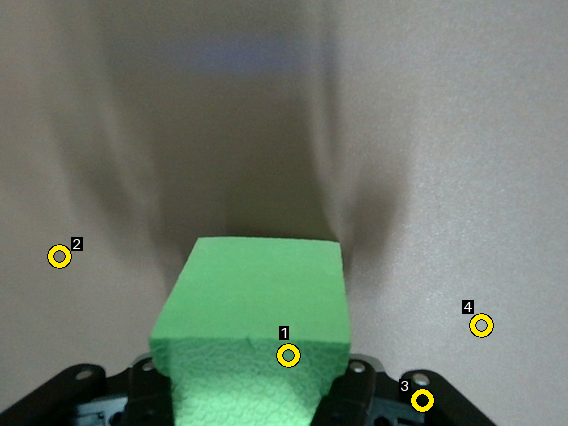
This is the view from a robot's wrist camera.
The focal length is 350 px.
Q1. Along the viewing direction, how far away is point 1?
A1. 3.9 inches.

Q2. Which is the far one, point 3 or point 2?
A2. Point 2.

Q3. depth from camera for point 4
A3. 5.8 inches.

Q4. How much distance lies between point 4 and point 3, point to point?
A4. 2.6 inches.

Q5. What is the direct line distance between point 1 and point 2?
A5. 5.6 inches.

